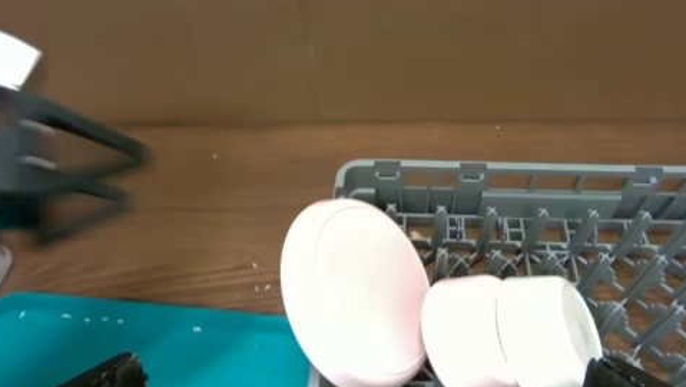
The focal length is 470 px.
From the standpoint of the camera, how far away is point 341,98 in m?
0.692

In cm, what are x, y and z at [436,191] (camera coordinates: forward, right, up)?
(54.7, 11.1, 0.2)

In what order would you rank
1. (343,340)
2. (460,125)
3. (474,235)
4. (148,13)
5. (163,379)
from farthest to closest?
(460,125) > (148,13) > (474,235) > (163,379) > (343,340)

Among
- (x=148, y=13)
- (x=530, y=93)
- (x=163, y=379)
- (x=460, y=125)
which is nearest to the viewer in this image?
(x=163, y=379)

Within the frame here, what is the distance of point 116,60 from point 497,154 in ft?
1.820

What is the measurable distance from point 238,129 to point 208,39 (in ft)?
0.490

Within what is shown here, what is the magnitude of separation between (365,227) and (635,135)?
1.561ft

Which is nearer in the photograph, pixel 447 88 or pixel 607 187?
pixel 607 187

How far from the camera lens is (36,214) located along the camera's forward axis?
0.344m

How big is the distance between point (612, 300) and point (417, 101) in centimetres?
37.0

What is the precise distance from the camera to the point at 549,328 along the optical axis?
363 mm

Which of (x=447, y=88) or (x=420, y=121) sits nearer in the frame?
(x=447, y=88)

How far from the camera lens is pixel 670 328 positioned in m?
0.432

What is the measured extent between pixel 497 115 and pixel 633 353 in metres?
0.374

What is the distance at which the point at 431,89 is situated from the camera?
0.668 m

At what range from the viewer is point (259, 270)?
0.569 metres

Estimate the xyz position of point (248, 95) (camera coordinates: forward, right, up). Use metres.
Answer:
(0.701, -0.139, 0.145)

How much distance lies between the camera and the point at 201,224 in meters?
0.623

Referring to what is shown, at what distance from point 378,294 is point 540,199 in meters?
0.245

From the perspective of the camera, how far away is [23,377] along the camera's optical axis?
50.3 cm

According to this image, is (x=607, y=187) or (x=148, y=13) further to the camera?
(x=148, y=13)

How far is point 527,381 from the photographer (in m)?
0.359

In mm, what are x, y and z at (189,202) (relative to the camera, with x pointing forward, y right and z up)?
(649, -210, -13)
